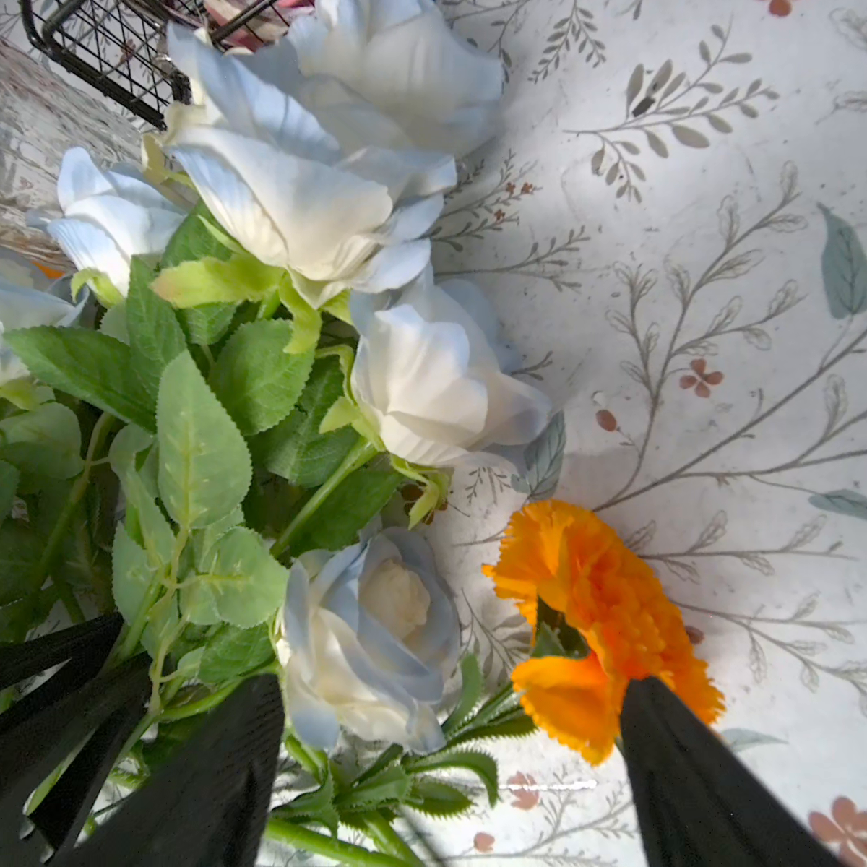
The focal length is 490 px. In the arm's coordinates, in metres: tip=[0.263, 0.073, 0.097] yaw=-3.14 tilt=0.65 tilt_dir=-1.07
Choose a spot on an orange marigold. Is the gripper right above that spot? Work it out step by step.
Orange marigold: at (601, 601)
Spot straight below the gripper: (529, 613)
Gap right in the image ≈ 0.024 m
Gap up in the image ≈ 0.010 m
Image right, in the arm's axes = (cos(yaw), sin(yaw)) = (cos(-3.14), sin(-3.14)) = (-1.000, -0.002)
Image up, in the arm's axes = (-sin(yaw), cos(yaw)) = (0.002, -1.000)
Move = gap right × image right + gap up × image up = 0.024 × (-1.000, -0.002) + 0.010 × (0.002, -1.000) = (-0.024, -0.010) m
Target = tip + move = (0.263, 0.073) + (-0.024, -0.010) = (0.239, 0.063) m
Length of the move = √((-0.024)² + (-0.010)²) = 0.026 m
Lined up (within 0.02 m)? 0.026 ≥ 0.02, so no
